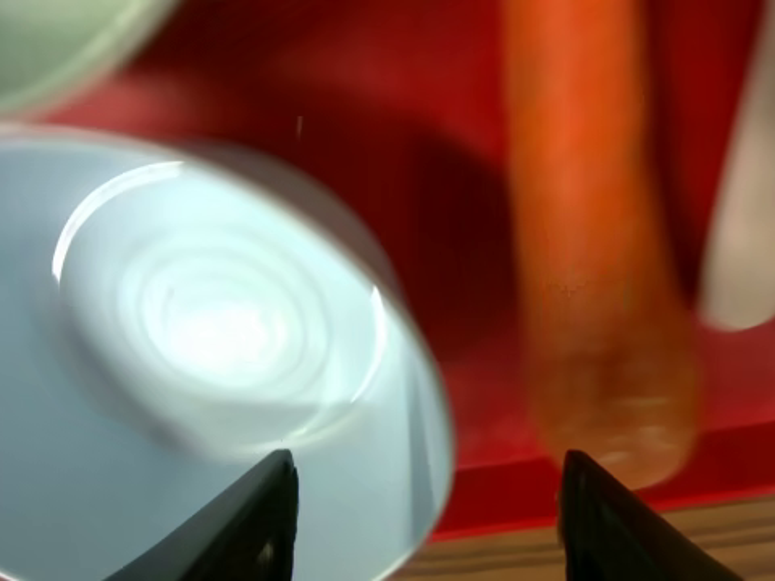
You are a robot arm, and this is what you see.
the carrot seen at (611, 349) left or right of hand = right
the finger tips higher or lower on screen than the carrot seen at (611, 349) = lower
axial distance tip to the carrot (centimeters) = 2
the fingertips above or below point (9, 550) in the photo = above
